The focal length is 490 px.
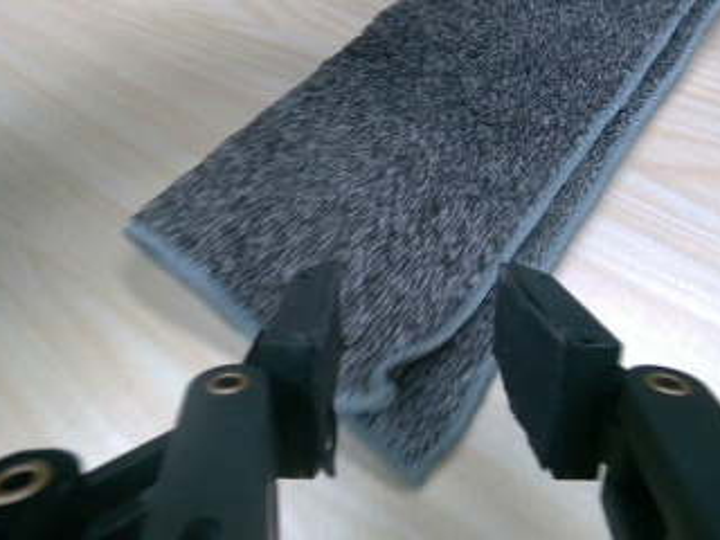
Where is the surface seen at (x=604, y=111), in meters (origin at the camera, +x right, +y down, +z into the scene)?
(0.109, -0.071, 0.214)

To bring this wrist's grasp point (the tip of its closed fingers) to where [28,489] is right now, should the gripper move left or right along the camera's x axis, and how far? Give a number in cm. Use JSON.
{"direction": "left", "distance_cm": 5.1}

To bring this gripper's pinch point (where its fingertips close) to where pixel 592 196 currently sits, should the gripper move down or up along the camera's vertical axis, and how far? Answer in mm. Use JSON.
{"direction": "up", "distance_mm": 36}

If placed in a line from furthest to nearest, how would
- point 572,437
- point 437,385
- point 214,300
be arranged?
1. point 214,300
2. point 437,385
3. point 572,437

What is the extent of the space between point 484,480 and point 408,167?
0.421 feet

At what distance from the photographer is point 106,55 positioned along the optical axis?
0.922 ft

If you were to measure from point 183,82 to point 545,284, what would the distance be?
23.7 cm

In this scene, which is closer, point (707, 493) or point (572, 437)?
point (707, 493)

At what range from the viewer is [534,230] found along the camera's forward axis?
0.623 ft

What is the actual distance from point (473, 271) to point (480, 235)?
0.02 metres

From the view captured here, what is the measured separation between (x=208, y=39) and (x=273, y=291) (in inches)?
6.79

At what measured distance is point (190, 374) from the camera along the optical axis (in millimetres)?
179

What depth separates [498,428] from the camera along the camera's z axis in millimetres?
156

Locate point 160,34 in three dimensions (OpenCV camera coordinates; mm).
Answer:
(-115, -136, 285)

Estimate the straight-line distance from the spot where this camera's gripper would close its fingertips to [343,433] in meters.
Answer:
0.07

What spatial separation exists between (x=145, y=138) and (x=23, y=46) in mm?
128

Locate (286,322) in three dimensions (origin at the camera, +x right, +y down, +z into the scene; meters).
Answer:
(-0.011, 0.008, 0.077)

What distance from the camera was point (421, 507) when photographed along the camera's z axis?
0.15 m

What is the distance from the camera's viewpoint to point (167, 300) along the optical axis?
195 mm

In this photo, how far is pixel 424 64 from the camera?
0.24 m

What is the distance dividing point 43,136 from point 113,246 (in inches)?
3.53

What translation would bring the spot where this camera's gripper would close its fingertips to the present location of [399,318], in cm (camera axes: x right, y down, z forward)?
(0.2, 1.1, 6.6)

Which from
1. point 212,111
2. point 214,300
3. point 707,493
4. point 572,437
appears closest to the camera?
point 707,493

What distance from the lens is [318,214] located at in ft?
0.68

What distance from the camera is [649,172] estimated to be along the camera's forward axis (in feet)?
0.65

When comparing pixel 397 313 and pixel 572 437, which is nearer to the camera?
pixel 572 437

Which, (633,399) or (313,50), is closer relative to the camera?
(633,399)
